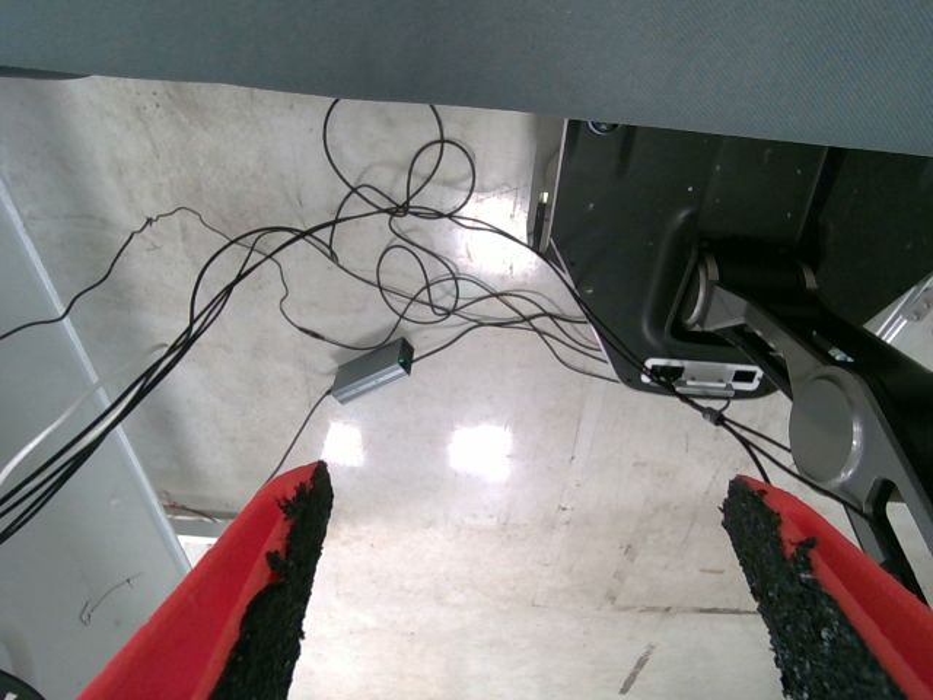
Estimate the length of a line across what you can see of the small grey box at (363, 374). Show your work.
Real span ≈ 21.9 cm
Opposite edges: (331, 389), (413, 352)
Span in pixels = √((413 − 331)² + (389 − 352)²) = 90 px
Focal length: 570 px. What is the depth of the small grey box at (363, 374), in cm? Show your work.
Depth = focal length × real span ÷ span in pixels = 570 × 21.9 ÷ 90 = 138.7 cm
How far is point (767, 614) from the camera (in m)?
0.08
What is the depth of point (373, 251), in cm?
123.7
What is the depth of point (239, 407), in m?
1.57
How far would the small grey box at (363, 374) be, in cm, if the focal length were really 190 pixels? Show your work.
Depth = focal length × real span ÷ span in pixels = 190 × 21.9 ÷ 90 = 46.2 cm
